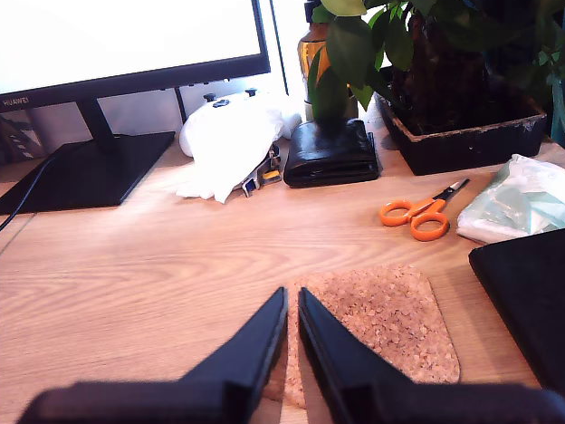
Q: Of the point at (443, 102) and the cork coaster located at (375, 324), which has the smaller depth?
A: the cork coaster located at (375, 324)
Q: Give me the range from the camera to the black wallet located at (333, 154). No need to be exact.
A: ~410 mm
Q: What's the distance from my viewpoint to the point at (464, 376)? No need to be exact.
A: ~225 mm
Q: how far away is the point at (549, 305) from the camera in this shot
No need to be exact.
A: ~228 mm
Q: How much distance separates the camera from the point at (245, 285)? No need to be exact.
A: ~314 mm
